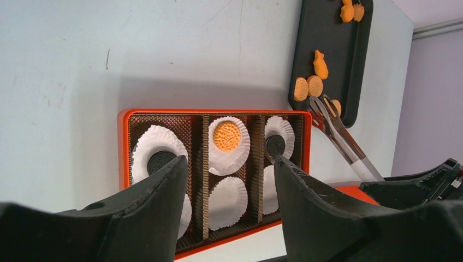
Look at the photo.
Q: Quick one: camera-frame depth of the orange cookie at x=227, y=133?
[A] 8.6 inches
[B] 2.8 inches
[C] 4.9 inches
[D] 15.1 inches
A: D
